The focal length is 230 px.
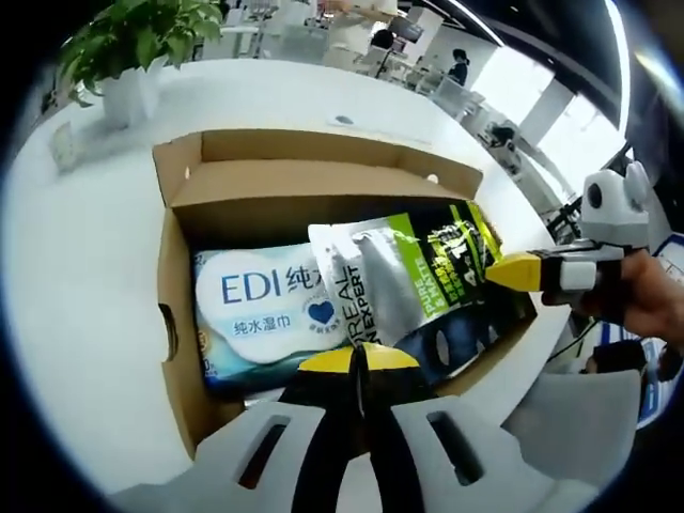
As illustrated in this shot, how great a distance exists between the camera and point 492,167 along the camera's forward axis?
0.66 m

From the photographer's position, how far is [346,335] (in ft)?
0.41

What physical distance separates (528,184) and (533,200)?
0.18m

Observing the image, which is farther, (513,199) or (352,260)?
(513,199)

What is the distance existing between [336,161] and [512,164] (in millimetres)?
4670

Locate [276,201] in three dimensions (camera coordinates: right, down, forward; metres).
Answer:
(-0.050, -0.031, 0.142)

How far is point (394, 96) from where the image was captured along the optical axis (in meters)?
0.72

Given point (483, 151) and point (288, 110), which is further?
point (483, 151)

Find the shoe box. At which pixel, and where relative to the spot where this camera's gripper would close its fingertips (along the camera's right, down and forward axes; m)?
(171, 320), offset (-0.088, -0.015, -0.041)

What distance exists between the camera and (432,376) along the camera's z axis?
0.13 meters

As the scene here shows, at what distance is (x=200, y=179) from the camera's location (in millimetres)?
160

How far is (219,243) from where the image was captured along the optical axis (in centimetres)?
14.3

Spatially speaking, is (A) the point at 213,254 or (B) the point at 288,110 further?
(B) the point at 288,110

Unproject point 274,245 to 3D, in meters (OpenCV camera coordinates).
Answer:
(-0.060, -0.003, 0.168)

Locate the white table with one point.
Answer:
[86,266]

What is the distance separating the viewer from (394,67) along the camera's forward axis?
3.00 m

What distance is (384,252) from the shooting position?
0.485ft

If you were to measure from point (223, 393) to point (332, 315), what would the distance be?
90 millimetres

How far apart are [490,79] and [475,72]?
0.46m
